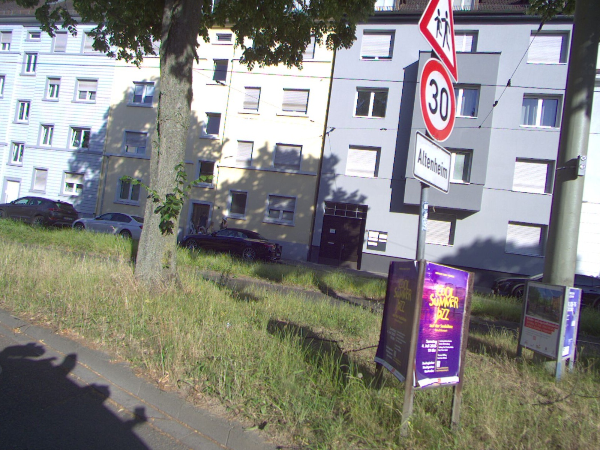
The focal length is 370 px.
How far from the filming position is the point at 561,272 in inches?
180

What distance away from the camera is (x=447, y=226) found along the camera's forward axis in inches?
744

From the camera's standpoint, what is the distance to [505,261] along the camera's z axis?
58.4 feet

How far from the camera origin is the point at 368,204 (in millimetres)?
19845

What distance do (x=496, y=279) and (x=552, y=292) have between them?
37.3ft

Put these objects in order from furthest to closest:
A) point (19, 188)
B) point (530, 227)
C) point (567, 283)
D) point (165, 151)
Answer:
1. point (19, 188)
2. point (530, 227)
3. point (165, 151)
4. point (567, 283)

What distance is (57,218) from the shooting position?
20.4m

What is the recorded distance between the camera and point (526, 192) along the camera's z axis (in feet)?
58.1

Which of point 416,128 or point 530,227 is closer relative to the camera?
point 416,128

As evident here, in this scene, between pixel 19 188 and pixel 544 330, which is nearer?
pixel 544 330

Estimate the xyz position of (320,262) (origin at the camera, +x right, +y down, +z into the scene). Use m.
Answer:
(1.15, 2.04, 20.69)

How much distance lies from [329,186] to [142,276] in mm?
15425

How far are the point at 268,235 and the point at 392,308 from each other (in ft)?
42.9

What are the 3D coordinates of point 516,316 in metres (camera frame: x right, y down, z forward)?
(5.50, 2.24, 9.04)

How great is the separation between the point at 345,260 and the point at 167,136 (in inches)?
611

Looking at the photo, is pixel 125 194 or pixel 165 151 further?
pixel 125 194

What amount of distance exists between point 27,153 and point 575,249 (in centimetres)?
3155

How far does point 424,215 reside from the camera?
758 inches

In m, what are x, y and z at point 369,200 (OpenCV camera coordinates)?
(3.75, -1.29, 19.85)

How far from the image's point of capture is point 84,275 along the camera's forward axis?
6.32 m

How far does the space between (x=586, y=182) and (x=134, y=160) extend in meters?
24.4

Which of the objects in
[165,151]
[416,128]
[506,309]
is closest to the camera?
[416,128]

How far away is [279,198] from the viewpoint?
70.6 ft
